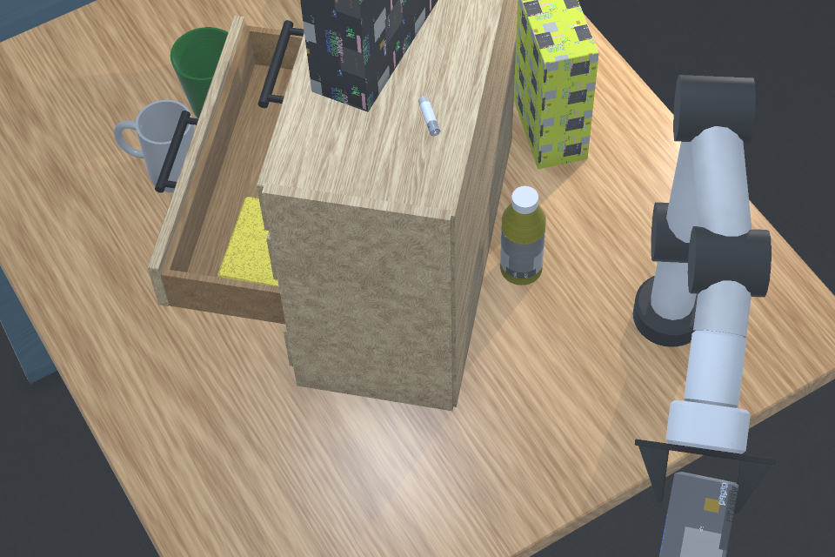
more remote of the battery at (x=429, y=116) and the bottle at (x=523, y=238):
the bottle
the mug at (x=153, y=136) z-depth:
200 centimeters
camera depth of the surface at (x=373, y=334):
172 centimeters
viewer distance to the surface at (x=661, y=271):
178 centimeters
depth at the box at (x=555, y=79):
187 centimeters
